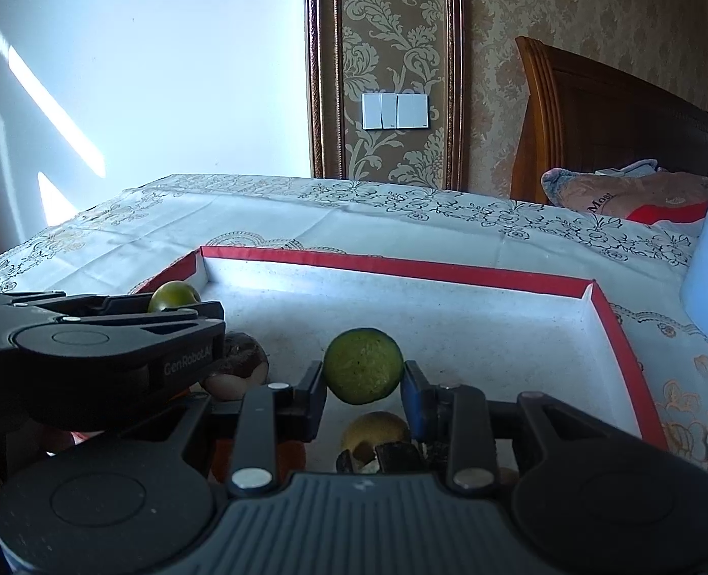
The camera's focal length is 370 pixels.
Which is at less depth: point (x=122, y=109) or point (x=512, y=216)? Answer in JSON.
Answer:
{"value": "point (x=512, y=216)"}
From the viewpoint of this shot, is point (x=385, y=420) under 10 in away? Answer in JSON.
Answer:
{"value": true}
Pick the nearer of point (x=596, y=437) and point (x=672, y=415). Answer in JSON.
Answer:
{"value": "point (x=596, y=437)"}
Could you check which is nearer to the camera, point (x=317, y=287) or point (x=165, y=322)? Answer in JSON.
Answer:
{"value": "point (x=165, y=322)"}
